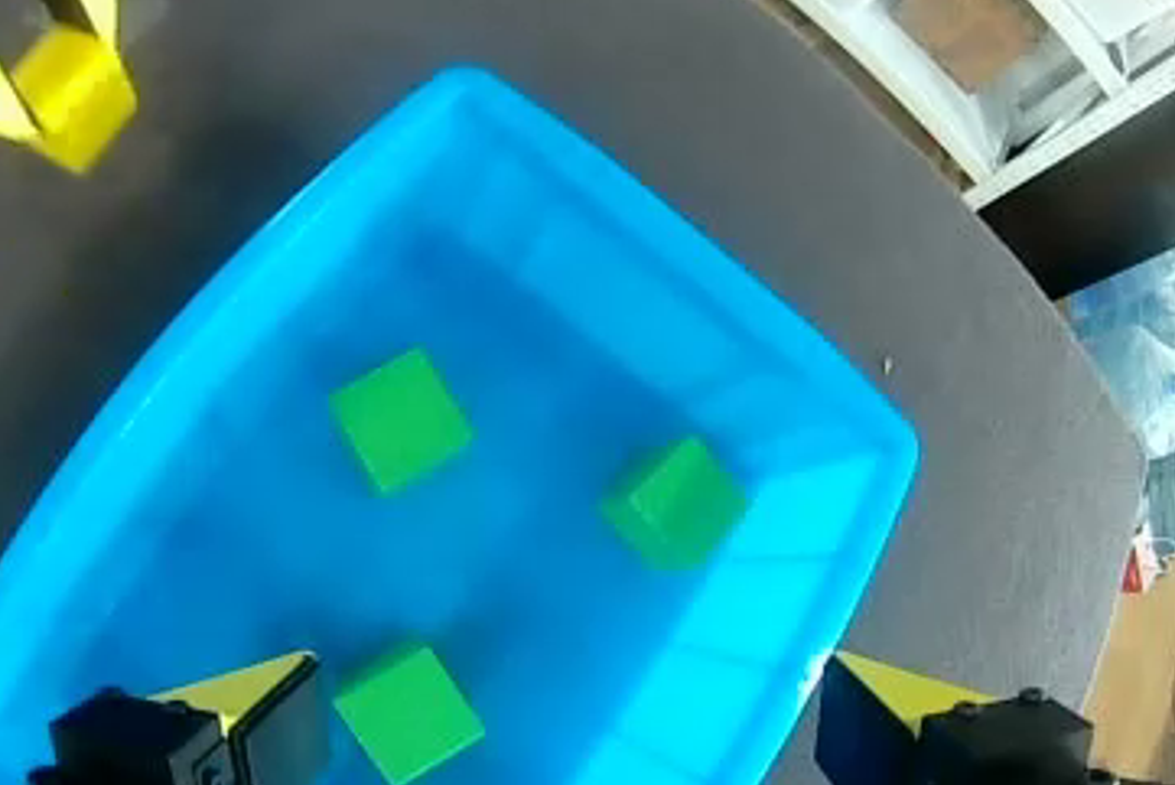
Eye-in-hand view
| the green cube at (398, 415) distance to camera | 17.3 cm. |
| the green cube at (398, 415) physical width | 2.9 cm. |
